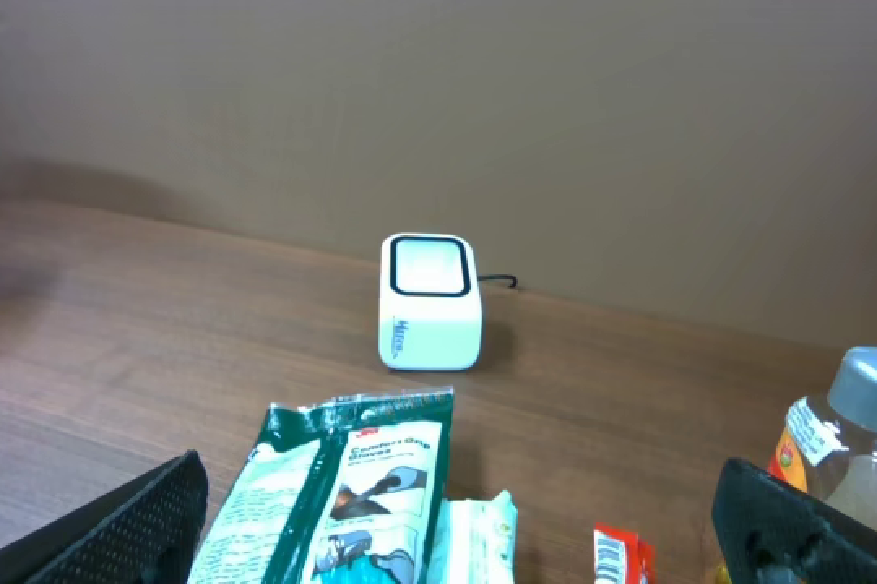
the thin red packet seen at (622, 550) horizontal side vs hand ... right
the thin red packet seen at (622, 550) along-axis distance ahead of gripper (cm) ... 11.1
Up/down to aim the fingers at the thin red packet seen at (622, 550) (camera frame) ... down
